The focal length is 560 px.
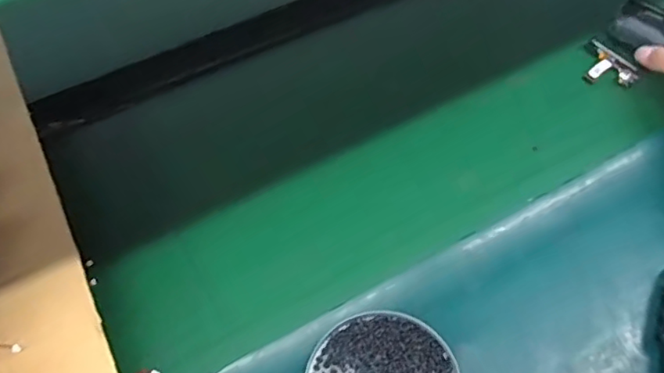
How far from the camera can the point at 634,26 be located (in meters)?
0.60

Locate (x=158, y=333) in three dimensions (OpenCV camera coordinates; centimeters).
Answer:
(-14.2, 12.2, 45.9)

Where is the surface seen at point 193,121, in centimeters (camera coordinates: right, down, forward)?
(-13.7, -6.2, 58.0)

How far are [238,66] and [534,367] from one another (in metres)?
0.41

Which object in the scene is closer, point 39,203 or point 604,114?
point 39,203

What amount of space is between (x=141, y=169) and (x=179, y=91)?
0.308 feet

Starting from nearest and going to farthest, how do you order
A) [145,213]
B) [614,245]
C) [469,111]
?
[614,245]
[145,213]
[469,111]

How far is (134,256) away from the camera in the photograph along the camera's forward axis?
1.647 feet

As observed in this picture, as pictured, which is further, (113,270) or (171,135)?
(171,135)

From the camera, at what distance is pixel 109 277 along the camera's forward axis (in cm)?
48.1

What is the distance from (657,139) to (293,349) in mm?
391

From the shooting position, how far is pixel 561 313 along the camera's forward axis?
17.77 inches

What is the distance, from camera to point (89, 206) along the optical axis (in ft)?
1.66

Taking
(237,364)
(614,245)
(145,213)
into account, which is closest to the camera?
(237,364)

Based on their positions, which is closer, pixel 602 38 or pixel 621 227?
pixel 621 227

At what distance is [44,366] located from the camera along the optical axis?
385 mm

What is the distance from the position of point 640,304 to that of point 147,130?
0.47 meters

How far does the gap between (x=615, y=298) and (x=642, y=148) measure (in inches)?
6.13

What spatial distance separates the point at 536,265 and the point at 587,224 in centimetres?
6.2

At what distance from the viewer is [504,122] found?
57.5 cm

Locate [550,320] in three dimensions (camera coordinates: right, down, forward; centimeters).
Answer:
(18.2, 11.2, 45.0)

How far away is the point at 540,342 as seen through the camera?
0.44 meters

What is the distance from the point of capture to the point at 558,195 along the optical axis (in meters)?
0.50
